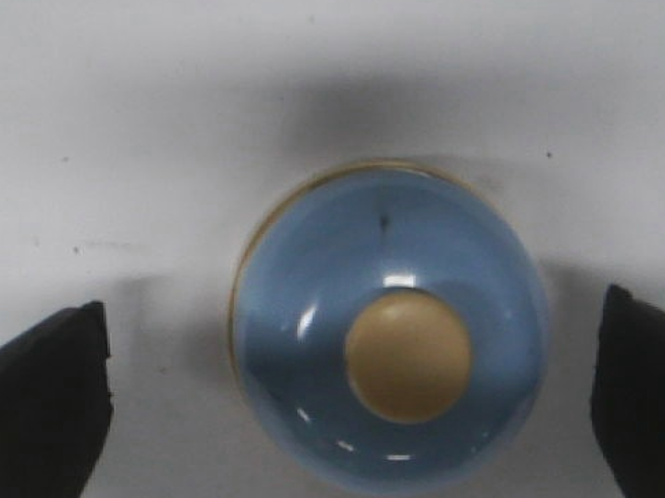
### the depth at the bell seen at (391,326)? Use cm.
10.7 cm

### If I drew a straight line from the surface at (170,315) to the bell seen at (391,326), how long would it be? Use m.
0.059 m

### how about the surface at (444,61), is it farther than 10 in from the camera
No

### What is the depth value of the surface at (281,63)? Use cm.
14.4 cm

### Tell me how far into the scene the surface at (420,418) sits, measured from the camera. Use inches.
4.3 in

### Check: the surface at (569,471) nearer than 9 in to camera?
Yes

